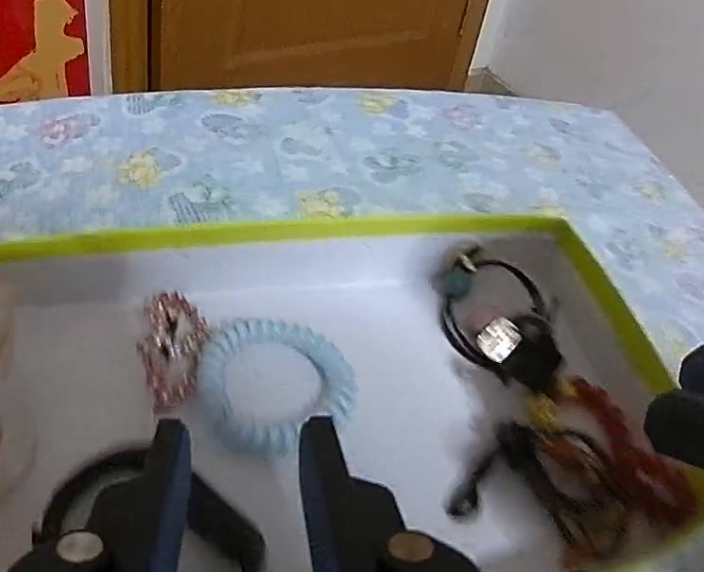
(1) Depth of pixel x=98, y=451 from the viewer? Roughly is fine. Spell it out.
Solution: seventeen centimetres
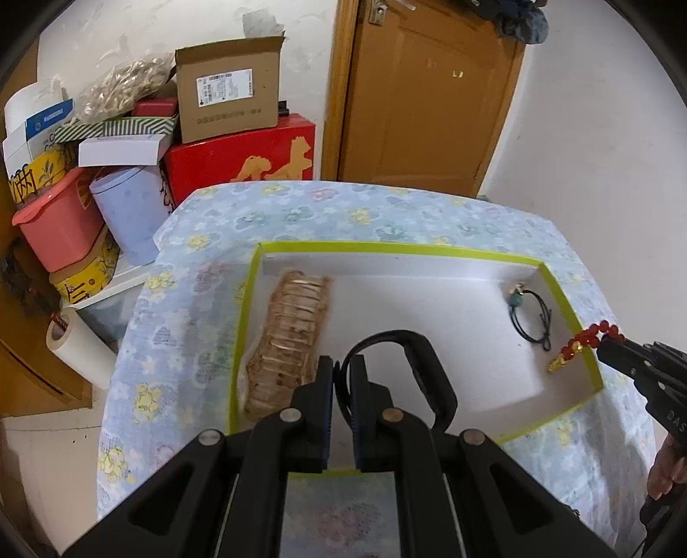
(2) Depth of pixel x=334, y=221 from the viewer? Roughly is fine. Spell it out.
Solution: twenty-six centimetres
